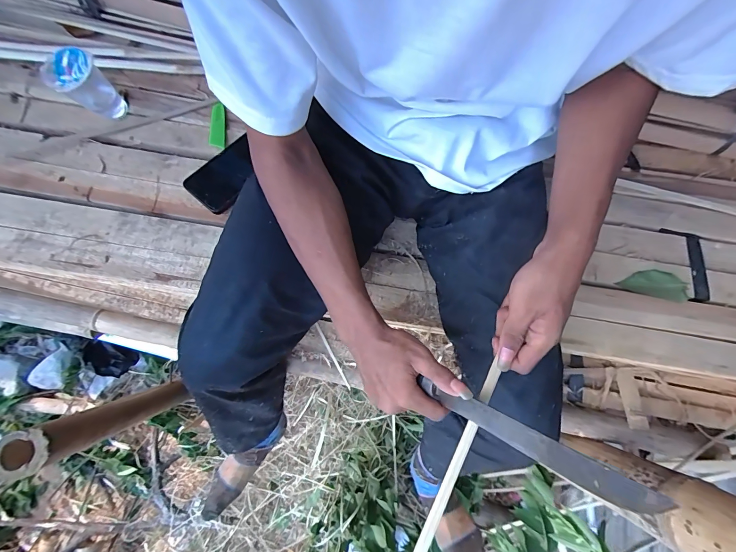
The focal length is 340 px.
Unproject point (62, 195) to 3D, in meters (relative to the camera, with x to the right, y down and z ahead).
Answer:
(-0.460, -0.122, 0.509)

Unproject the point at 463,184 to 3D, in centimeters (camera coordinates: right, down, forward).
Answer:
(11.3, -10.8, 39.9)

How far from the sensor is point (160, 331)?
580mm

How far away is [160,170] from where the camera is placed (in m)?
0.531

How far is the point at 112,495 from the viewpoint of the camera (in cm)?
109.3

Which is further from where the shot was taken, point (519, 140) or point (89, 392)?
point (89, 392)

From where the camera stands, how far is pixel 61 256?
46.2cm

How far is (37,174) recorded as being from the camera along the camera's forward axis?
50.4 centimetres

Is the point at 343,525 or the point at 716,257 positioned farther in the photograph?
the point at 343,525

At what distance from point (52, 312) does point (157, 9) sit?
0.549 metres

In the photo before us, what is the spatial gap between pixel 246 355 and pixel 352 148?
0.275 metres

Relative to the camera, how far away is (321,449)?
3.393ft

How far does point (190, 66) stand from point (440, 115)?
464 mm

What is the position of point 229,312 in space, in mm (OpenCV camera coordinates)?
(-158, 42, 384)

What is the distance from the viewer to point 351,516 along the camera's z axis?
0.765 meters

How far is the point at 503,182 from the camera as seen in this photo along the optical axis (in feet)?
1.347

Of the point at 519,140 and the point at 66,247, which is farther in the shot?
the point at 66,247

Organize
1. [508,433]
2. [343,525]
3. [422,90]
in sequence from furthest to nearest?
[343,525] > [422,90] > [508,433]

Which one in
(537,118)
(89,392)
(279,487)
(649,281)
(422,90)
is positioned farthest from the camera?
(89,392)

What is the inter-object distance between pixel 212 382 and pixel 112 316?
1.158 ft

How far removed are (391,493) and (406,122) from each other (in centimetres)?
84.8

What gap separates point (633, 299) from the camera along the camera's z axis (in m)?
0.513

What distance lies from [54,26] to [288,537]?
1.378 meters
